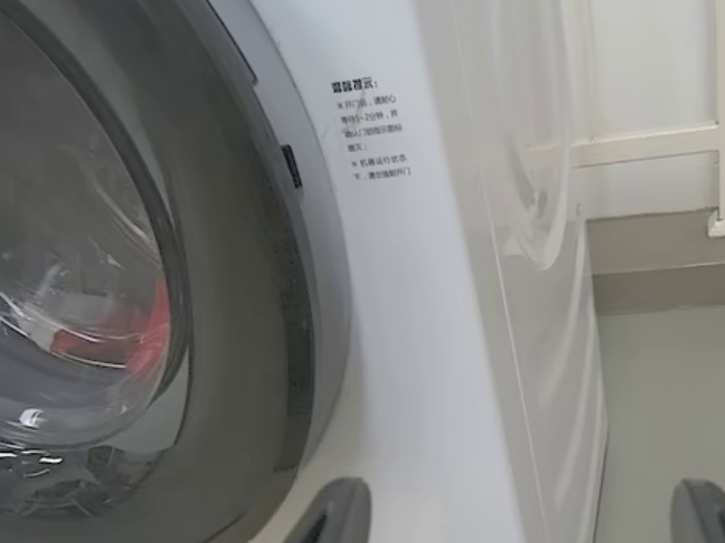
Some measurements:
The point at column 699, row 20 and the point at column 381, row 269: distance?
A: 1016mm B: 2228mm
A
In this picture, how far from the camera is the point at column 699, row 20?
A: 1974mm B: 1202mm
B
Which sits closer to the camera, the point at column 202, row 176 or the point at column 623, row 323, in this frame?
A: the point at column 623, row 323 B: the point at column 202, row 176
B
What is the distance between the camera and the point at column 381, row 269?
A: 600mm B: 410mm
B
The point at column 385, row 227 is how far from the camera?
A: 1598mm B: 800mm C: 400mm
C
How far away does the point at column 412, row 276 sit from the point where this was shot?
A: 808mm B: 406mm
B
I'd like the distance from the camera to the point at column 171, row 194.
A: 671mm B: 399mm C: 237mm
B
